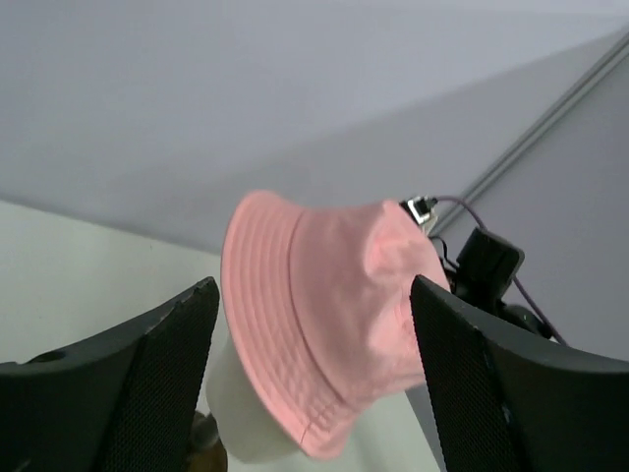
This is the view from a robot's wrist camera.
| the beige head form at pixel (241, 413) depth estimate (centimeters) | 33.5 |
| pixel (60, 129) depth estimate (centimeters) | 60.4 |
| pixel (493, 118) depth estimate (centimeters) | 86.9 |
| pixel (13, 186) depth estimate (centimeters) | 64.5 |
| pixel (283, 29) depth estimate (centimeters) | 60.3 |
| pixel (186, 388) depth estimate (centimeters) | 11.4 |
